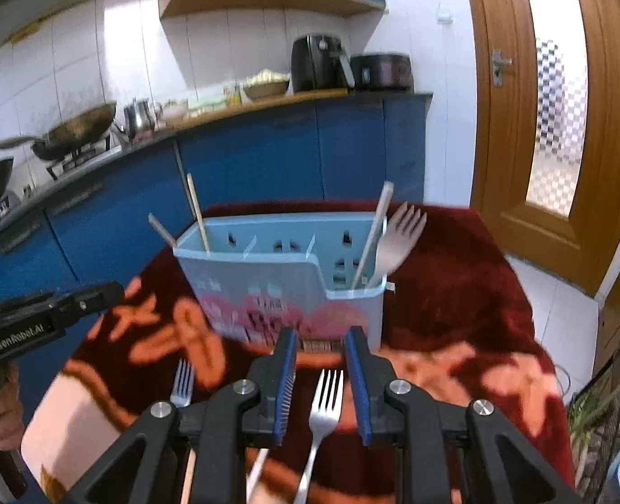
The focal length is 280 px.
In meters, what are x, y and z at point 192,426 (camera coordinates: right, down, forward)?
(-0.035, 0.050, 0.064)

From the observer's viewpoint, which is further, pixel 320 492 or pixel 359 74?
pixel 359 74

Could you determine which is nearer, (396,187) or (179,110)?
(179,110)

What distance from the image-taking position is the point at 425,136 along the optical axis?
1322mm

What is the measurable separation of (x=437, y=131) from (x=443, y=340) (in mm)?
1357

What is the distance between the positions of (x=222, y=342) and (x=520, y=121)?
140.1 cm

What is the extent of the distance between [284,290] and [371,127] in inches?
39.84

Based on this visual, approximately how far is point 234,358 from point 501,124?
4.585ft

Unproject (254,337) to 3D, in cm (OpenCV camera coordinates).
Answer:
(-5.7, 8.7, 27.2)

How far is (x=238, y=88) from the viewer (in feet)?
3.431

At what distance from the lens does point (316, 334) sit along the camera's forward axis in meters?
0.245

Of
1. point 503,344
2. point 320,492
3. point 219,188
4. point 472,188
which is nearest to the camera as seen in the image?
point 320,492

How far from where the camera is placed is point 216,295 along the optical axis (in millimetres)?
250

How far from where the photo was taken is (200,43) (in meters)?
0.889

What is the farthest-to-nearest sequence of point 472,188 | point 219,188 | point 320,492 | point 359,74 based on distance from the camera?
point 472,188, point 359,74, point 219,188, point 320,492

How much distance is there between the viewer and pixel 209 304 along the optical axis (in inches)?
10.39

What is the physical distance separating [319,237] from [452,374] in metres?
0.176

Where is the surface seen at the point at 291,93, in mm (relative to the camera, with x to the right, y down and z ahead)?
(-92, -738, 1147)

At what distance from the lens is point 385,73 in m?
1.086

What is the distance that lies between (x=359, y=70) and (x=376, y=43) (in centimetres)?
34.5

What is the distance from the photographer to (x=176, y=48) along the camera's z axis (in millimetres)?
838

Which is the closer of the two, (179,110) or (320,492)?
(320,492)

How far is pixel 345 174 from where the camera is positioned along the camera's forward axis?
1.037 meters
